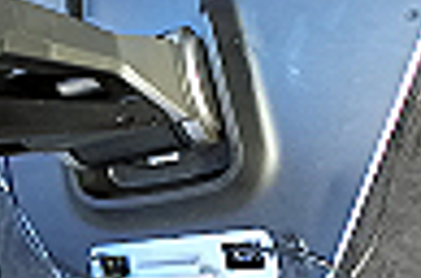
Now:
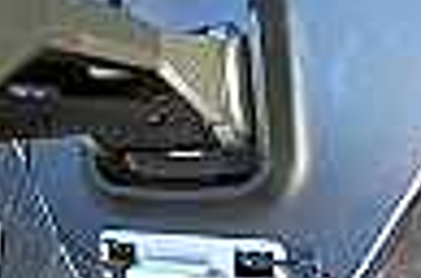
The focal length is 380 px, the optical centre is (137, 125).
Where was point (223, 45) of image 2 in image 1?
[180, 47]
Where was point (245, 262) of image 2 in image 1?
[234, 254]
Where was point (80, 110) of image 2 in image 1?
[43, 111]
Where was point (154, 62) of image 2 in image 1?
[113, 66]
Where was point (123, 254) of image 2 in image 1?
[116, 267]
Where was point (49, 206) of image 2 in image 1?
[37, 231]
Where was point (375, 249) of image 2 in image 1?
[354, 219]
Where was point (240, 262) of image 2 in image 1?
[231, 254]
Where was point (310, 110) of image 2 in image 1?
[272, 98]
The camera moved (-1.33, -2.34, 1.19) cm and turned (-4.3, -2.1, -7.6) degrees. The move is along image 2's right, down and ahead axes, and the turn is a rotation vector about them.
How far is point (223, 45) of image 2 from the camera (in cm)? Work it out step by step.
In image 1: (180, 47)
Lens distortion: small
Corrected for the turn = (180, 47) rotated by (4.3, 2.1, 7.6) degrees = (207, 24)
Shift in y = 24 - 45 = -21 px
Pixels from centre = 24 - 125 = -101 px
Depth = (focal length * move down - pixels from centre * move ahead) / shift = (380 * (-2.34) - (-101) * 1.19) / (-21) = (-889.2 - (-120.19)) / (-21) = -769.01 / (-21) = 36.6 cm
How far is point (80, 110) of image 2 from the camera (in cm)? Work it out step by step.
In image 1: (43, 111)
Lens distortion: small
Corrected for the turn = (43, 111) rotated by (4.3, 2.1, 7.6) degrees = (62, 71)
Shift in y = 71 - 110 = -39 px
Pixels from centre = 71 - 125 = -54 px
Depth = (focal length * move down - pixels from centre * move ahead) / shift = (380 * (-2.34) - (-54) * 1.19) / (-39) = (-889.2 - (-64.26)) / (-39) = -824.94 / (-39) = 21.2 cm
